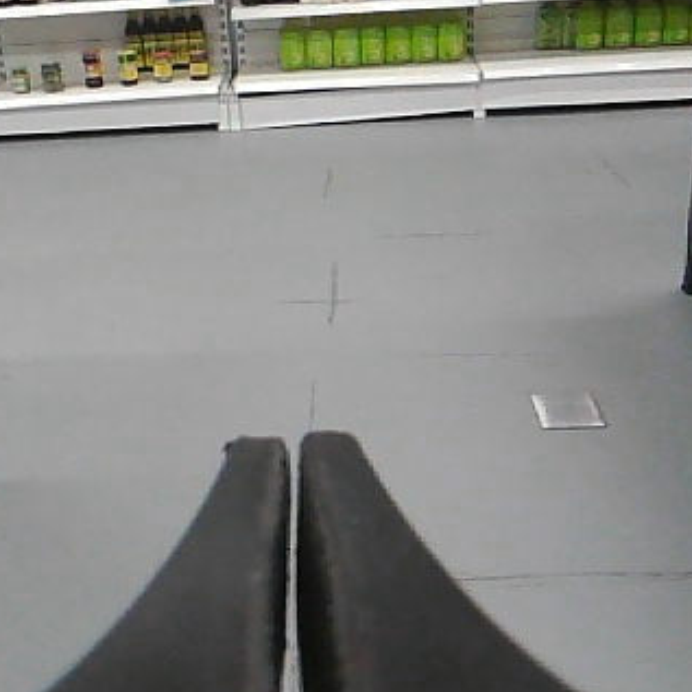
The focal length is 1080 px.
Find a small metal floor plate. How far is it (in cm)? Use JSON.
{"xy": [568, 413], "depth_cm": 197.0}
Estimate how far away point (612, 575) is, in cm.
155.1
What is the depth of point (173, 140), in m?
3.89
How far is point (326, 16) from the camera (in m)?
4.01
